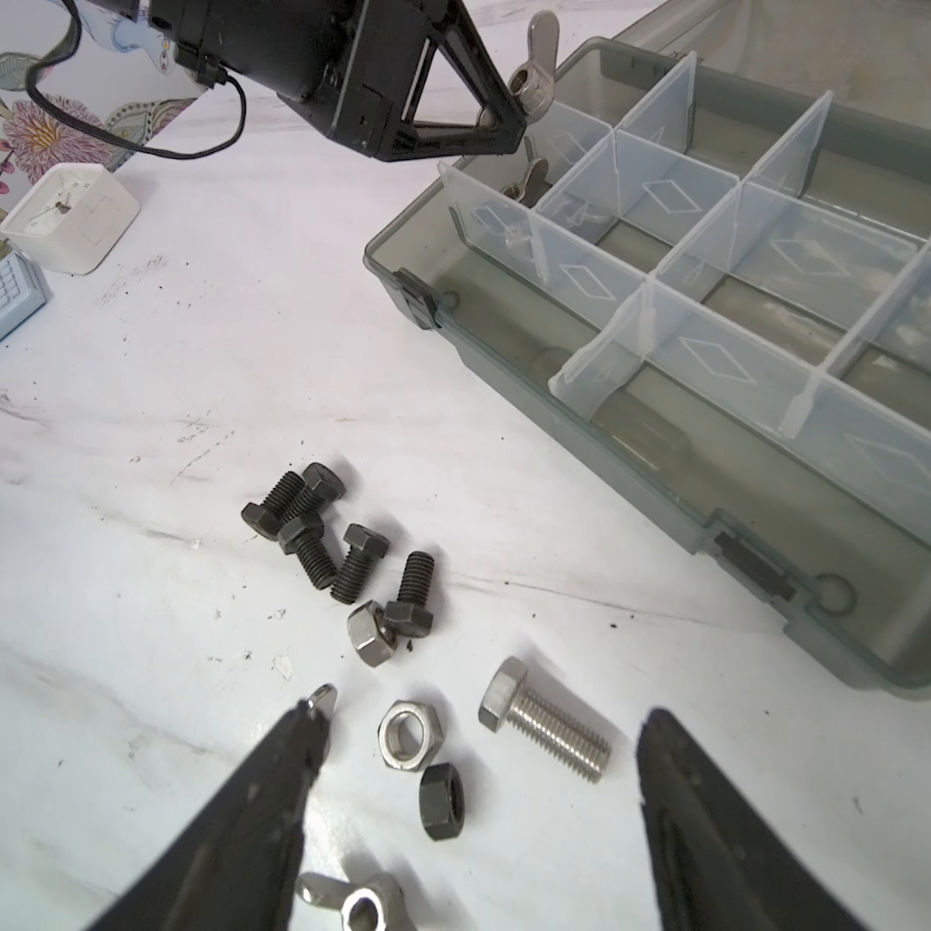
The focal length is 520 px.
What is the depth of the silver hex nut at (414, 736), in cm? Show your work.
Physical span ≈ 2.7 cm
Edge pixels: (378, 736), (442, 736)
Span in pixels = 442 − 378 = 64 px
Distance from the camera = focal length × physical span / span in pixels = 520 × 2.7 / 64 = 21.9 cm
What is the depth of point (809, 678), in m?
0.196
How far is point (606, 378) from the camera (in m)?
0.246
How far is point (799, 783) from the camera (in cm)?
18.4
